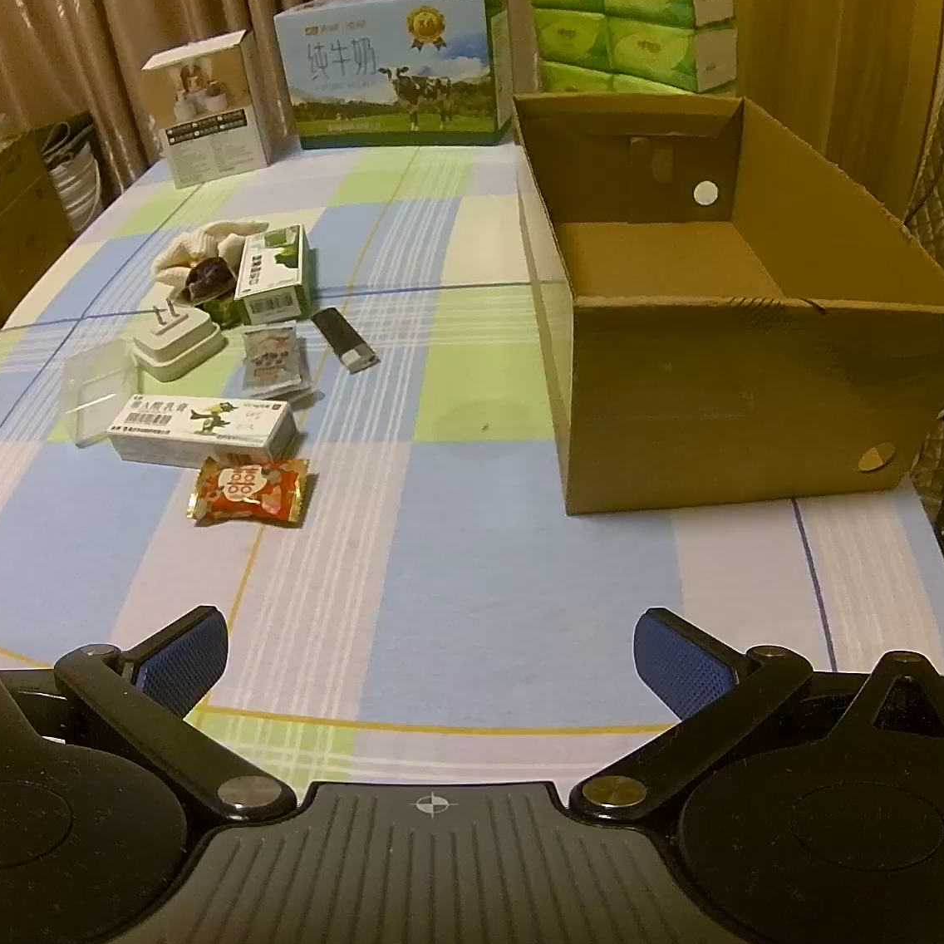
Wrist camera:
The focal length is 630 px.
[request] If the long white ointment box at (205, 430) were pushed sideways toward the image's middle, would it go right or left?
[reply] right
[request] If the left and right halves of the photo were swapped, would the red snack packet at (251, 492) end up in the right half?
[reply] yes
